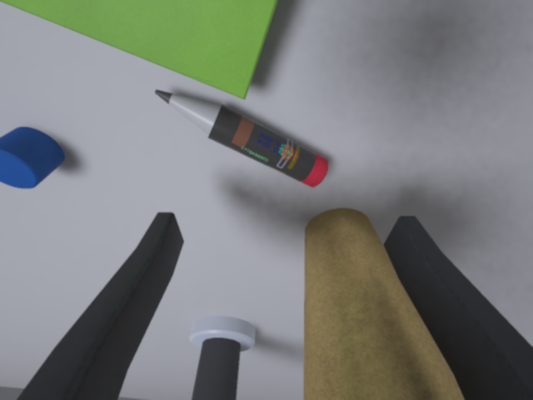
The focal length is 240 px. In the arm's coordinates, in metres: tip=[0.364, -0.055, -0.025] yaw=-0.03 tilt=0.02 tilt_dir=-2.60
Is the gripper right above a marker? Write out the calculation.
Marker: at (251, 138)
Going straight down, the gripper lands at: (282, 172)
Gap right in the image ≈ -0.018 m
Gap up in the image ≈ 0.032 m
Image right, in the arm's axes = (cos(yaw), sin(yaw)) = (cos(-0.03), sin(-0.03)) = (1.000, -0.030)
Image up, in the arm's axes = (-sin(yaw), cos(yaw)) = (0.030, 1.000)
Move = gap right * image right + gap up * image up = -0.018 * (1.000, -0.030) + 0.032 * (0.030, 1.000) = (-0.017, 0.033) m
Target = tip + move = (0.364, -0.055) + (-0.017, 0.033) = (0.347, -0.022) m
Length of the move = sqrt((-0.017)^2 + 0.033^2) = 0.037 m
Lined up (within 0.02 m)? 0.037 >= 0.02, so no
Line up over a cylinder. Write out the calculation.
Cylinder: at (27, 157)
Going straight down, the gripper lands at: (282, 172)
Gap right in the image ≈ -0.135 m
Gap up in the image ≈ 0.021 m
Image right, in the arm's axes = (cos(yaw), sin(yaw)) = (cos(-0.03), sin(-0.03)) = (1.000, -0.030)
Image up, in the arm's axes = (-sin(yaw), cos(yaw)) = (0.030, 1.000)
Move = gap right * image right + gap up * image up = -0.135 * (1.000, -0.030) + 0.021 * (0.030, 1.000) = (-0.134, 0.025) m
Target = tip + move = (0.364, -0.055) + (-0.134, 0.025) = (0.230, -0.030) m
Length of the move = sqrt((-0.134)^2 + 0.025^2) = 0.136 m
Lined up already (within 0.02 m)? 0.136 >= 0.02, so no
